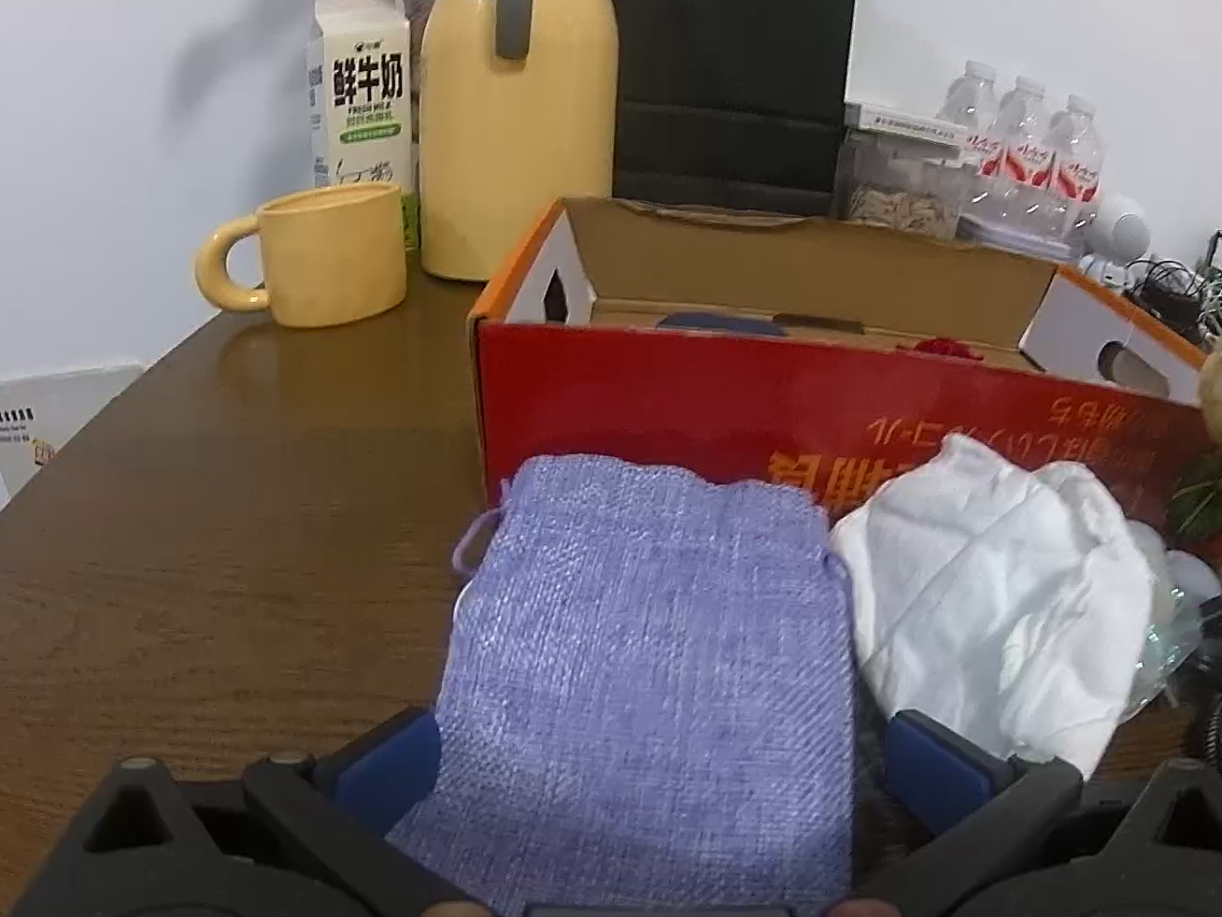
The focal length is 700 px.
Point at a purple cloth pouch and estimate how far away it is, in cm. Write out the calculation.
Position in the image: (648, 689)
Opposite edges: (441, 686), (852, 696)
Apparent size = √((852 - 441)² + (696 - 686)²) = 411 px
True size ≈ 9.4 cm
Depth = focal length · true size / apparent size = 700 · 9.4 / 411 = 16.0 cm
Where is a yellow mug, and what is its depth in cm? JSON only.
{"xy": [332, 246], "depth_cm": 35.1}
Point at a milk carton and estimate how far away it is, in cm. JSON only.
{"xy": [358, 48], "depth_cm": 39.9}
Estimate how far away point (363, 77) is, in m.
0.415
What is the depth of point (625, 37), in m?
0.465
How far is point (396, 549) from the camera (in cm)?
21.6
